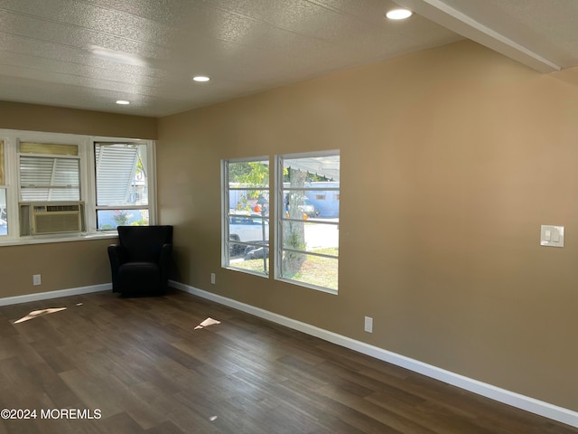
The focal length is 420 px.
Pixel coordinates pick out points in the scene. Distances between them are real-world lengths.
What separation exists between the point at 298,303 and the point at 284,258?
53 centimetres

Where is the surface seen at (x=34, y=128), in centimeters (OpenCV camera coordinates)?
(-317, -110, 518)

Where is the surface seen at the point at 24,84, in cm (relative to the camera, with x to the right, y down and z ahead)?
(-260, -130, 409)

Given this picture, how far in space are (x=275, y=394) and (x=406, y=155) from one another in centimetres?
202

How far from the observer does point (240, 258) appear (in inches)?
199

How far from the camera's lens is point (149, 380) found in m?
3.12

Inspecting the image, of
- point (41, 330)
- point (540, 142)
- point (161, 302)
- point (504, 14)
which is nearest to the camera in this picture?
point (504, 14)

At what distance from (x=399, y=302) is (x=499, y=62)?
6.12 feet

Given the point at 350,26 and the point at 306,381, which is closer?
the point at 350,26

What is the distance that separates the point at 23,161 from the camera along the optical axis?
536 cm

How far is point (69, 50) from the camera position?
3049 mm

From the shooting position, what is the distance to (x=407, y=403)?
9.07 feet

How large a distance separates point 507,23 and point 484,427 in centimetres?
222

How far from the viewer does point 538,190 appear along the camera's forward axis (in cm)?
259

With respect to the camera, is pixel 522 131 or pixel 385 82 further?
pixel 385 82

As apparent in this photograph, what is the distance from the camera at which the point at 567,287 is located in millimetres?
2496

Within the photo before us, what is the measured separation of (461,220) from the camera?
9.68ft

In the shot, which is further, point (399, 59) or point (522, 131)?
point (399, 59)

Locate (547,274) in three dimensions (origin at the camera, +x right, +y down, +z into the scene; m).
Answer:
(1.60, 0.35, 2.57)

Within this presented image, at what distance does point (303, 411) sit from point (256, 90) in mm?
3153

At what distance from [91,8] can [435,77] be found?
230 centimetres

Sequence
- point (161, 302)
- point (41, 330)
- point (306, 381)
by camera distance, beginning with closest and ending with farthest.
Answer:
1. point (306, 381)
2. point (41, 330)
3. point (161, 302)

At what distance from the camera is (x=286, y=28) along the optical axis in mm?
2619
